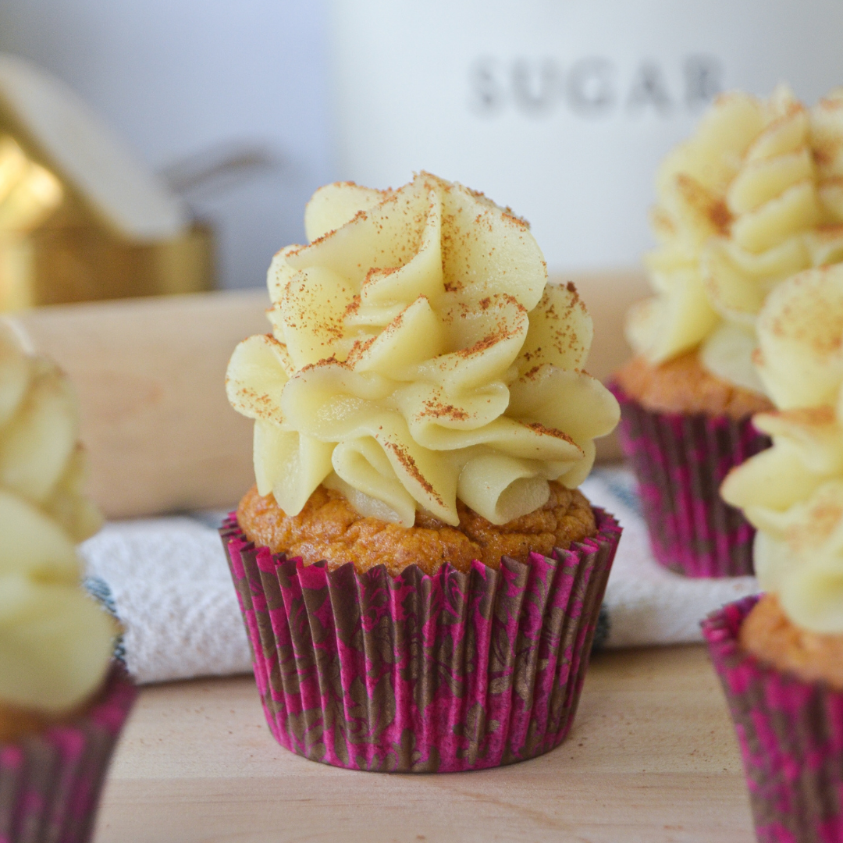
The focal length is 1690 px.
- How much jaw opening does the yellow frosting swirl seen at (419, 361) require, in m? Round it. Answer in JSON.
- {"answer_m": 0.06}
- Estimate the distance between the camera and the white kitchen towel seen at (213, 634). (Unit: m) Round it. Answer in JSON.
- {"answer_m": 0.31}
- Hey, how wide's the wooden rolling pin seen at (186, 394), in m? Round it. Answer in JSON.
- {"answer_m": 0.05}
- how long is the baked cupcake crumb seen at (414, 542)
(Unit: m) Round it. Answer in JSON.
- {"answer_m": 0.06}
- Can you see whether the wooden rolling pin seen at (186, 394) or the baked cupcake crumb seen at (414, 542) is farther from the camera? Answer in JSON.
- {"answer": "wooden rolling pin"}
